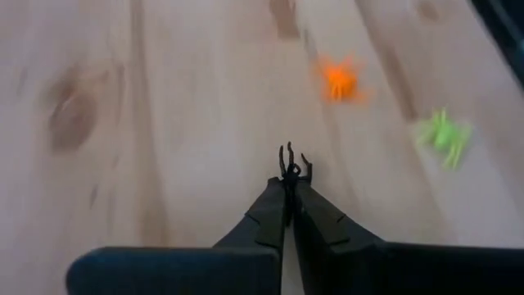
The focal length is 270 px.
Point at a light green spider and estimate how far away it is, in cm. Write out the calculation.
Location: (444, 138)
Endpoints: (427, 120), (463, 151)
Apparent size = sqrt((463 - 427)^2 + (151 - 120)^2) = 48 px
Physical size ≈ 2.2 cm
Depth = focal length * physical size / apparent size = 270 * 2.2 / 48 = 12.4 cm
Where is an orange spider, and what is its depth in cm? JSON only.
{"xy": [340, 81], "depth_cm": 12.3}
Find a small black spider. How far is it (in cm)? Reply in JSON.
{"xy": [294, 166], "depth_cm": 10.8}
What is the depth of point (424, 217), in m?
0.111
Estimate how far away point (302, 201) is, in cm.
8.4
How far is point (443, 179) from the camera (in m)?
0.119
